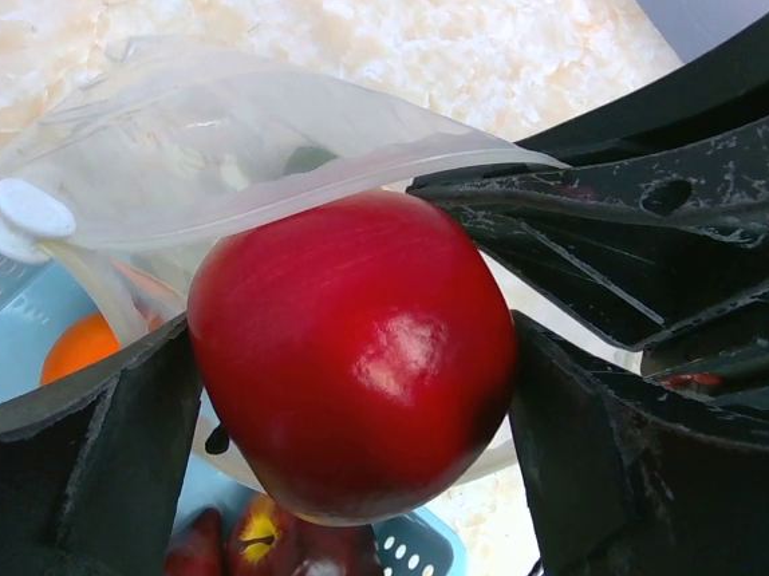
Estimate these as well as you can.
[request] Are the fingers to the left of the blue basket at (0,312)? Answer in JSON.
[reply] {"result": false}
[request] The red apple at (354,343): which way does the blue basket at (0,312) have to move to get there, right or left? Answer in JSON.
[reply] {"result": "right"}
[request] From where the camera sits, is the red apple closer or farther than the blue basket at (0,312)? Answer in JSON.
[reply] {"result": "closer"}
